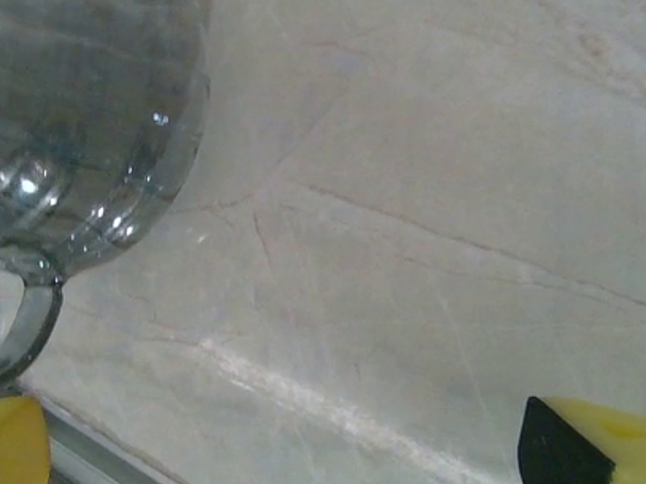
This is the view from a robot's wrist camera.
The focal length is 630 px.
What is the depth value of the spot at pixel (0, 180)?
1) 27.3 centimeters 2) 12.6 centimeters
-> 2
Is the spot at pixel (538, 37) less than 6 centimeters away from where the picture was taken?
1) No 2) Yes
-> 1
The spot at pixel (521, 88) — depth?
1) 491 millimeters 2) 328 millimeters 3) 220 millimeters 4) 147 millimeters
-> 4
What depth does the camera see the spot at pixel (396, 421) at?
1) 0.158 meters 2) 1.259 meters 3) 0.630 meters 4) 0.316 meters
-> 1
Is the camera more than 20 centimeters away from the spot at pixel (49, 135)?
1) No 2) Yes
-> 1
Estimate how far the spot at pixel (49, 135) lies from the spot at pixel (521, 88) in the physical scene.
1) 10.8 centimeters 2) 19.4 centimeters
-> 1
